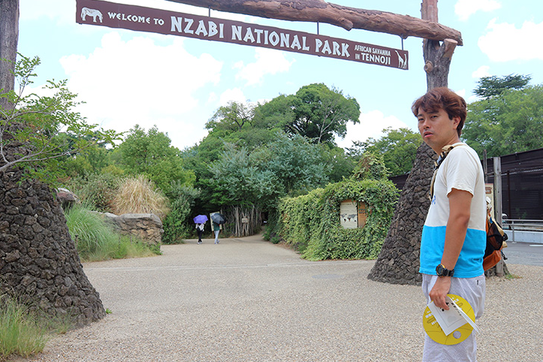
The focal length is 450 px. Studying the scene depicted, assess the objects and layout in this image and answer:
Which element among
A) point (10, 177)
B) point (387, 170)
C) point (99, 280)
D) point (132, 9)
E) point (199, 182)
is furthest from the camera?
point (199, 182)

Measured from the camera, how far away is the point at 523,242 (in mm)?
17101

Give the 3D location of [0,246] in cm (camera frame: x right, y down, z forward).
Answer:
(-258, 63, 432)

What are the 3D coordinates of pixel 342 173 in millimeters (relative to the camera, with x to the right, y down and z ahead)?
(5680, -566, 35752)

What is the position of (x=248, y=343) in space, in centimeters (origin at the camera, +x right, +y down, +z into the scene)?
(-21, 150, 410)

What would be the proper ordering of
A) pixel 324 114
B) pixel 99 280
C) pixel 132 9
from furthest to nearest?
pixel 324 114
pixel 99 280
pixel 132 9

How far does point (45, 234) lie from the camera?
460cm

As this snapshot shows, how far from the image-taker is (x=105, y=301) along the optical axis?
6.24 m

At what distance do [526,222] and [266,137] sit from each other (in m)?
20.9

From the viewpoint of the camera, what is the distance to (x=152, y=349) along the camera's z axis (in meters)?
3.96

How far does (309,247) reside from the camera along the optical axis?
12.7 meters

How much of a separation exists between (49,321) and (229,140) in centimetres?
3118

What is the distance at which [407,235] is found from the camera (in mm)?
7180

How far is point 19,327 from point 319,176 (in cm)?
1802

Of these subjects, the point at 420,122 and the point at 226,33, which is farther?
the point at 226,33

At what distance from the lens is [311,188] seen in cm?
2087

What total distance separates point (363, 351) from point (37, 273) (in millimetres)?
3203

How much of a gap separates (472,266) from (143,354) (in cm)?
293

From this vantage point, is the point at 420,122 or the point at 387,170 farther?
the point at 387,170

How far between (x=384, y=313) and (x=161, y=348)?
2647 millimetres

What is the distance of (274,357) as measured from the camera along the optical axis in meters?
3.68

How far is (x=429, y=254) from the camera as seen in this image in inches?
82.0

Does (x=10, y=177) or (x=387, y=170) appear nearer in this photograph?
(x=10, y=177)
